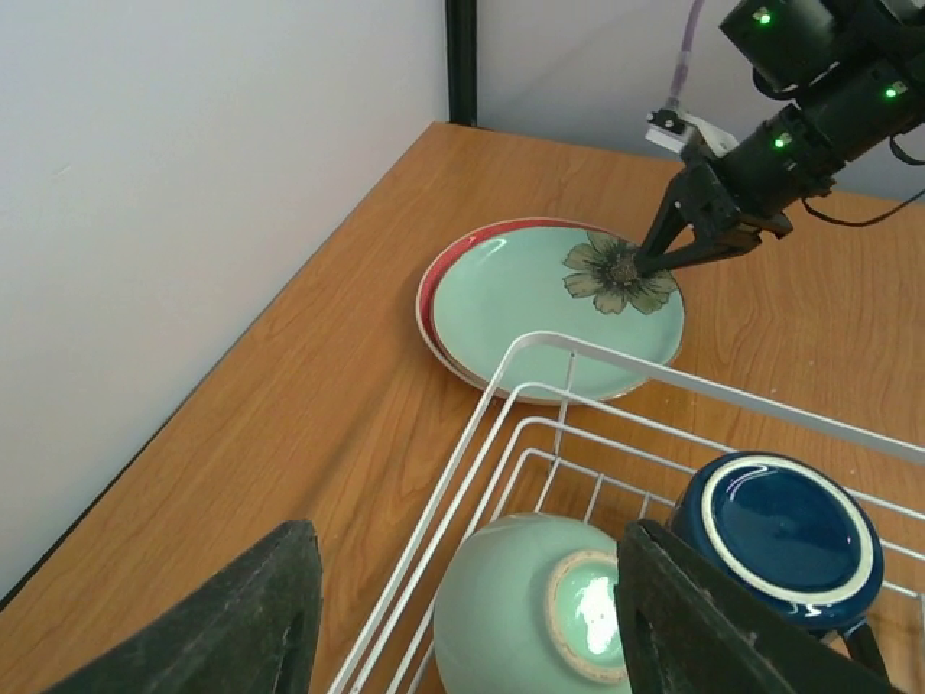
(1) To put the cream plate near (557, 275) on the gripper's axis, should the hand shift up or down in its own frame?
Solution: down
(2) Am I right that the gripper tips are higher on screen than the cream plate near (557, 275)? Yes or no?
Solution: no
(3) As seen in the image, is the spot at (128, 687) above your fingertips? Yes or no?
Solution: no
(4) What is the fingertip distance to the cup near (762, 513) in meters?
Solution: 0.215 meters
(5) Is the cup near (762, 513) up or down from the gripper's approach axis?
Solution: down
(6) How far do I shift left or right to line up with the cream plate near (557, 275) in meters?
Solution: right: 0.081 meters
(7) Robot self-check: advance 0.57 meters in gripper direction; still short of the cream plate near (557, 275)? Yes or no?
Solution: no
